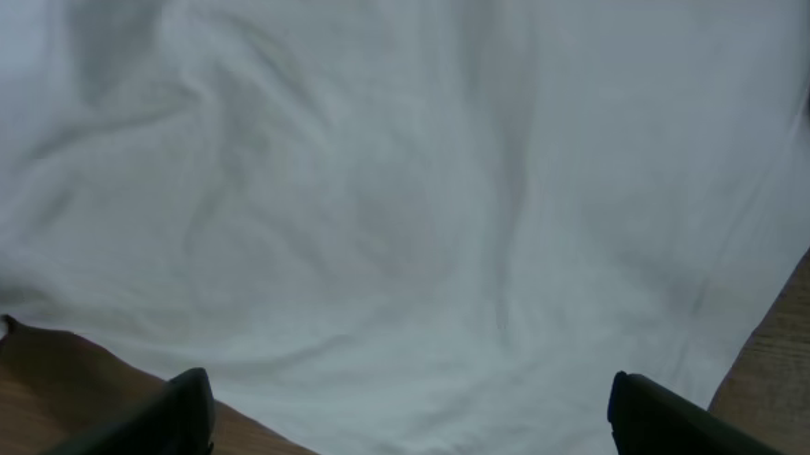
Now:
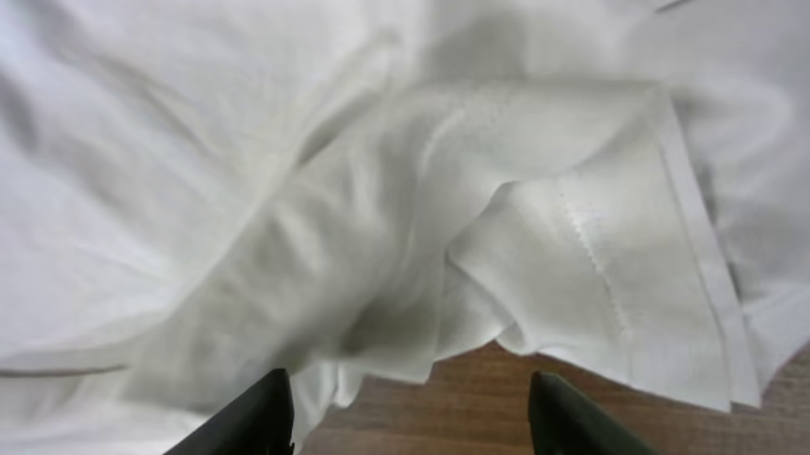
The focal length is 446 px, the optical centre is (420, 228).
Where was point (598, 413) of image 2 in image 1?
on the gripper
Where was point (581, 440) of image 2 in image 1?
on the gripper
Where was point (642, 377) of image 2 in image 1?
hidden
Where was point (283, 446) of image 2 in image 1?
on the gripper
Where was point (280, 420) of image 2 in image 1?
on the gripper
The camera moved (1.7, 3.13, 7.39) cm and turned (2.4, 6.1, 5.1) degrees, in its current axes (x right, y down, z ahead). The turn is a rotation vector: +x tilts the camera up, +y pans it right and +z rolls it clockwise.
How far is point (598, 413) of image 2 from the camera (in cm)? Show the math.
Same point in image 1: it moves with the camera, so can't triangulate
Depth ~ 7.2 cm
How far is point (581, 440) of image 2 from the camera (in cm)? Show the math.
Same point in image 1: it moves with the camera, so can't triangulate
Depth ~ 6.8 cm
